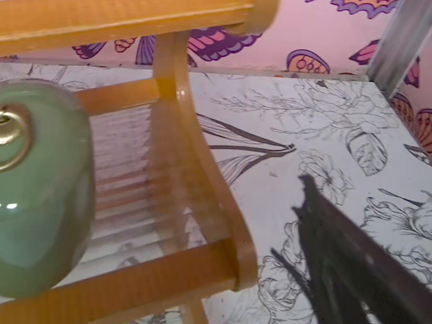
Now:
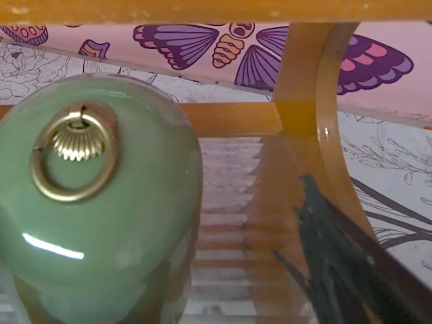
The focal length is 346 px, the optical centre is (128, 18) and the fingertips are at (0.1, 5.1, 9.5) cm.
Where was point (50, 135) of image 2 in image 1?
out of view
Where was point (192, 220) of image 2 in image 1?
[87, 169]
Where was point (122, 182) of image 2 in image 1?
[37, 151]
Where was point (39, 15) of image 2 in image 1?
out of view
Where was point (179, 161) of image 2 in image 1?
[76, 133]
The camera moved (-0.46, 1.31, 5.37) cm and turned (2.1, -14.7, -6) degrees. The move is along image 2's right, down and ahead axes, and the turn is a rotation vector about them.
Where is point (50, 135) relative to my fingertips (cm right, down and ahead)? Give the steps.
Same point in image 1: out of view, so can't triangulate
Estimated depth ≈ 10.3 cm
Right of the camera ≈ -2.3 cm
Down from the camera ≈ 3.2 cm
From the fingertips = (right, down, depth) - fingertips = (-2.3, 3.2, 10.3) - (0.1, 5.1, 9.5) = (-2.4, -1.9, 0.8) cm
Between the fingers? maybe
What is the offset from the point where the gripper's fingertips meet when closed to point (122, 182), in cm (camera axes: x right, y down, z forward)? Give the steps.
Same point in image 1: (37, 151)
Lens distortion: small, but non-square pixels can throw off triangulation
Estimated depth ≈ 9.7 cm
Right of the camera ≈ -0.2 cm
Down from the camera ≈ 4.3 cm
From the fingertips = (right, down, depth) - fingertips = (-0.2, 4.3, 9.7) - (0.1, 5.1, 9.5) = (-0.3, -0.8, 0.2) cm
Between the fingers? maybe
